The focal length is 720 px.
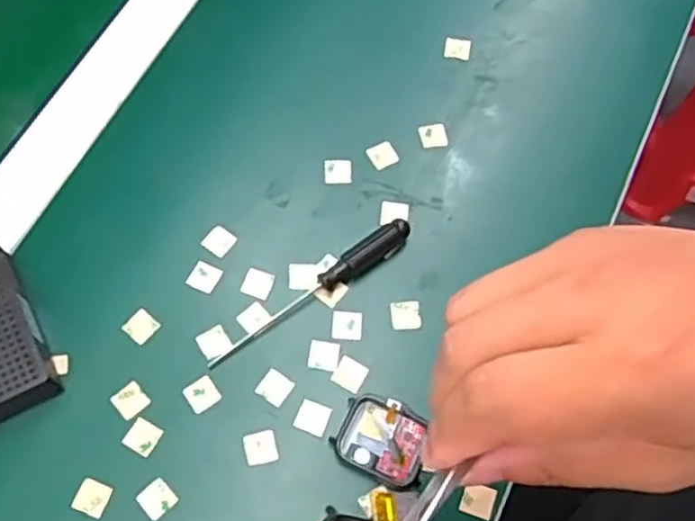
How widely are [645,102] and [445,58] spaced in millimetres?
127

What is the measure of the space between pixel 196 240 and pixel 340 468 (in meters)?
0.15

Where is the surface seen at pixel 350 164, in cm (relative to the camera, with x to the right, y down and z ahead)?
(0.1, -5.7, 43.3)

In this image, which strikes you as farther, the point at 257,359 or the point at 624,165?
the point at 624,165

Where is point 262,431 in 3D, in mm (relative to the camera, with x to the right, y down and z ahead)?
(-45, 88, 364)

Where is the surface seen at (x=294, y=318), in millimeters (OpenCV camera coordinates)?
(-30, 32, 389)

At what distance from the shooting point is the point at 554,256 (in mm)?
230

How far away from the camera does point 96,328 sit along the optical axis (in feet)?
1.25

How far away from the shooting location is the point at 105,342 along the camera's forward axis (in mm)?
380

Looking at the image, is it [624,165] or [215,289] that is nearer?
[215,289]

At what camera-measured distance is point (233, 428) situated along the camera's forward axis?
0.36 meters

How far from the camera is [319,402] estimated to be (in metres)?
0.37

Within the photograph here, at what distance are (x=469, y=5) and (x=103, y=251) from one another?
0.29 m

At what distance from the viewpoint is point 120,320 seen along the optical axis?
38.5cm

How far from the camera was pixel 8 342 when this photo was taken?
14.32 inches

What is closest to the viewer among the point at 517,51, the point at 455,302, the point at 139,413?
the point at 455,302

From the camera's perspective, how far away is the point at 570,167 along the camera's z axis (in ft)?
1.44

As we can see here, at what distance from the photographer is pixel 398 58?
46.6 centimetres

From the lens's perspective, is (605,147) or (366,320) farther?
(605,147)

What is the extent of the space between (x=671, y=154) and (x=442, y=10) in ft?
2.60

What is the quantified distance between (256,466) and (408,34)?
0.29m

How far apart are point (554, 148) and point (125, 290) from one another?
10.52 inches

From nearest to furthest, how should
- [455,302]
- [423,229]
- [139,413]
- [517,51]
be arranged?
[455,302] → [139,413] → [423,229] → [517,51]
